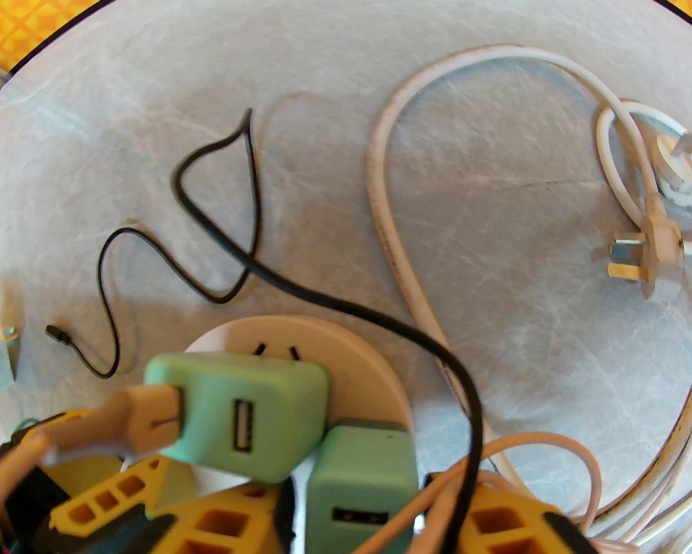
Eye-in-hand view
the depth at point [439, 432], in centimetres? About 13.9 centimetres from the camera.
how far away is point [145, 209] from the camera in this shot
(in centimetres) 16.1 centimetres or so.
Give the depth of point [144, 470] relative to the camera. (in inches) Roughly 3.9 inches from the viewpoint.
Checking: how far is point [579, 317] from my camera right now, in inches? Its depth is about 5.3 inches.
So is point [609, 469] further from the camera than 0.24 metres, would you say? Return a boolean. False
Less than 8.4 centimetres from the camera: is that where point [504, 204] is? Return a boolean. False
